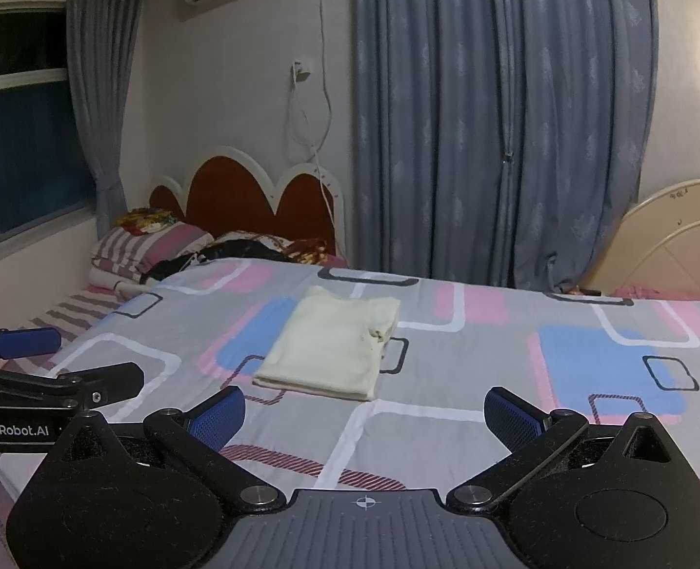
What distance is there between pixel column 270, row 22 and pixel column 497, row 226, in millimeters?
roughly 1524mm

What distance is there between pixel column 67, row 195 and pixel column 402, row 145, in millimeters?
roughly 1850mm

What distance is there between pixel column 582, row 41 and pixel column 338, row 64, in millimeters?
roughly 1117mm

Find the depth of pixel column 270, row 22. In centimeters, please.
roughly 147.5cm

